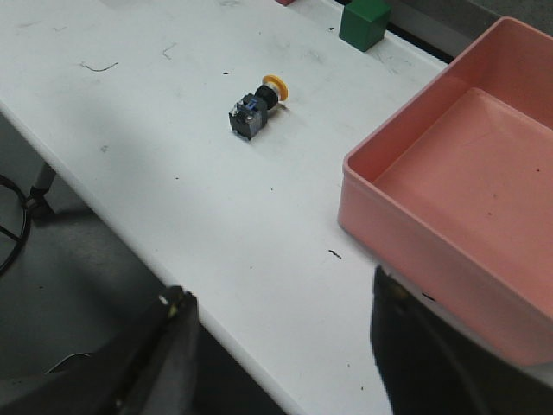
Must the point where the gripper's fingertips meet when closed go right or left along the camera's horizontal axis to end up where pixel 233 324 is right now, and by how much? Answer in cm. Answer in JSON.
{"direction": "left", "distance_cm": 4.0}

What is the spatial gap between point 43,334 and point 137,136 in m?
0.803

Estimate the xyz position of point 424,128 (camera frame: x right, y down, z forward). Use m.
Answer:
(0.180, -0.082, 0.512)

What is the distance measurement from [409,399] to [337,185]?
40.3 centimetres

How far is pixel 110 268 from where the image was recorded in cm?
116.8

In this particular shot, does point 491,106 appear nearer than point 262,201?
No

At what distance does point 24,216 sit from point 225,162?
3.237 ft

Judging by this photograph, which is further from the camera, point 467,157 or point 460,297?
point 467,157

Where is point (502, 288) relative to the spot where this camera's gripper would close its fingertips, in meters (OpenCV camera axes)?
(0.169, 0.037, 0.208)

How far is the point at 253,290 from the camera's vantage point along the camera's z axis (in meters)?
0.413

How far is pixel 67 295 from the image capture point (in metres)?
1.122

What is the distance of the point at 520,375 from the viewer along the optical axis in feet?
0.227

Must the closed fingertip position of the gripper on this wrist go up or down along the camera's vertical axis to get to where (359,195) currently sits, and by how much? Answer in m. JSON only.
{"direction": "up", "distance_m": 0.033}

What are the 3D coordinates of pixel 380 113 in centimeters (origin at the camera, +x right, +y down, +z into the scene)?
(13.7, -10.7, 54.7)

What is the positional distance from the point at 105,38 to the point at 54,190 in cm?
83.8

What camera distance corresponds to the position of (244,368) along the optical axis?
0.383 metres

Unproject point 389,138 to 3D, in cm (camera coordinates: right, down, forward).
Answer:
(11.6, -5.9, 43.1)

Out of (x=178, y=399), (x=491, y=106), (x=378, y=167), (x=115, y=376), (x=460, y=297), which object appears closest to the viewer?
(x=115, y=376)

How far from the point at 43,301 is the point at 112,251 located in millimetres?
205

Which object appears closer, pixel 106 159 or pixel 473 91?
pixel 106 159

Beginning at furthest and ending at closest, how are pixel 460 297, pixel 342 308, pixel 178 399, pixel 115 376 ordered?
pixel 342 308 > pixel 460 297 > pixel 178 399 > pixel 115 376

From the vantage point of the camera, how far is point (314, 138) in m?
0.522

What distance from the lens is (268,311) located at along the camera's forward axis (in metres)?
0.402

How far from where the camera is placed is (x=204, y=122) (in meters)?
0.525

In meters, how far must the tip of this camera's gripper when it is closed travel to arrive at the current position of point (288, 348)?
0.289

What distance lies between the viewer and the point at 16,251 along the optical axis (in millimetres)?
1175

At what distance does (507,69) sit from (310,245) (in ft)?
1.103
